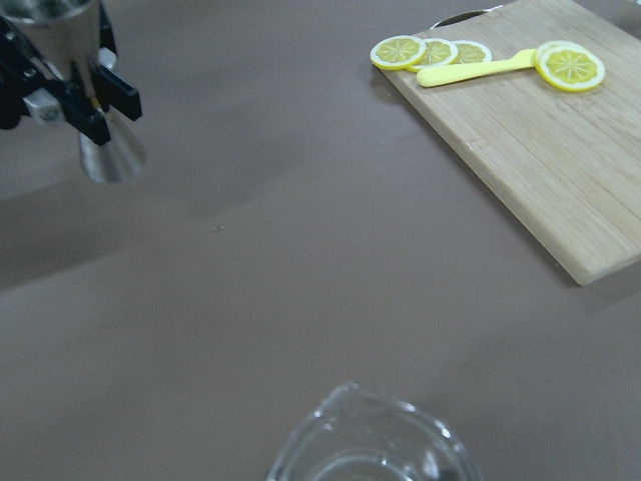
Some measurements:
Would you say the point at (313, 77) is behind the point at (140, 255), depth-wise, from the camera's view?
yes
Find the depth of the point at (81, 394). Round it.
roughly 31 cm
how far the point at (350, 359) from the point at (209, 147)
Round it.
roughly 26 cm
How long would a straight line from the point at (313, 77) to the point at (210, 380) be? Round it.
roughly 35 cm
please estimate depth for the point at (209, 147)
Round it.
roughly 46 cm
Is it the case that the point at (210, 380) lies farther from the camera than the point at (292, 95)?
no
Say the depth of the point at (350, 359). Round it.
roughly 31 cm
